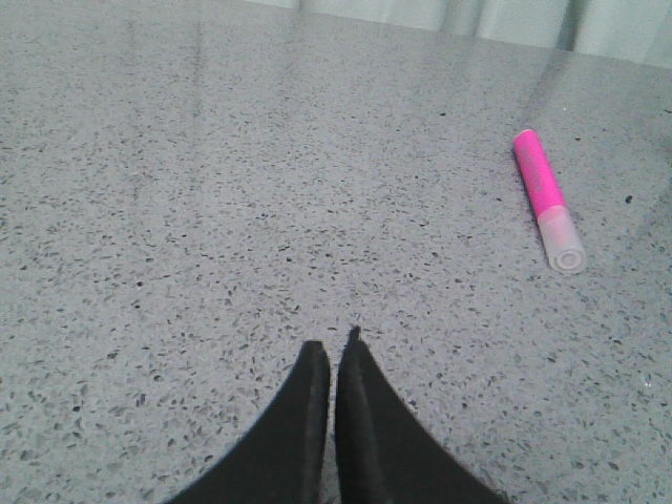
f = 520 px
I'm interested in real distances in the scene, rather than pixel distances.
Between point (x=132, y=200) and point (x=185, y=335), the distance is 9 cm.
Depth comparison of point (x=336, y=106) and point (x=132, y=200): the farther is point (x=336, y=106).
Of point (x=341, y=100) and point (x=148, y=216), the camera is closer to point (x=148, y=216).
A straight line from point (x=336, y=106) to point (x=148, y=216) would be 17 cm long.
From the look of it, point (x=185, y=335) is 17 cm from the camera.
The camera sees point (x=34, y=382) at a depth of 15 cm.
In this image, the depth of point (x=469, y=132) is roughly 36 cm.
